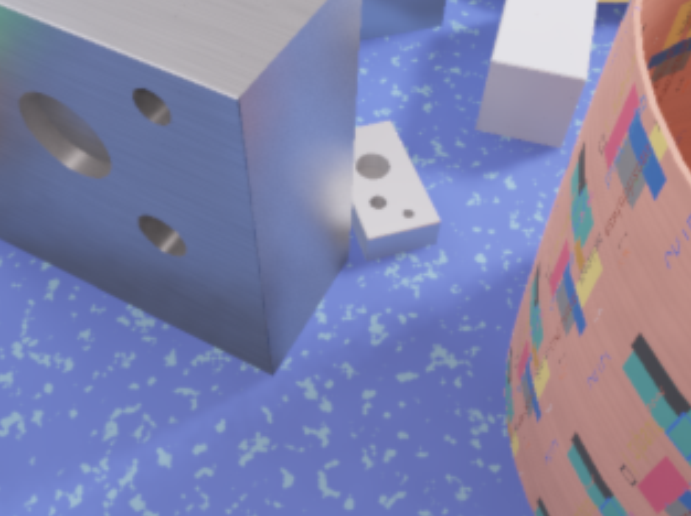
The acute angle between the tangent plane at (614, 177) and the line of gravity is 0°.
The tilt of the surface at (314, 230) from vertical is 0°.
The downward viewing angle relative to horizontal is 55°.
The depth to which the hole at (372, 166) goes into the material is 1.0 centimeters.
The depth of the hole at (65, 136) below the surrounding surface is 0.8 centimeters.
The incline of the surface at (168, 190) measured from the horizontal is 90°.
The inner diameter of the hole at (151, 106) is 1.3 centimeters.
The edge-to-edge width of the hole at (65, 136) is 3.6 centimeters.
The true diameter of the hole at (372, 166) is 1.7 centimeters.
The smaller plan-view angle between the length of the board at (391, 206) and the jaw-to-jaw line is 71°.
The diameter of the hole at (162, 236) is 2.1 centimeters.
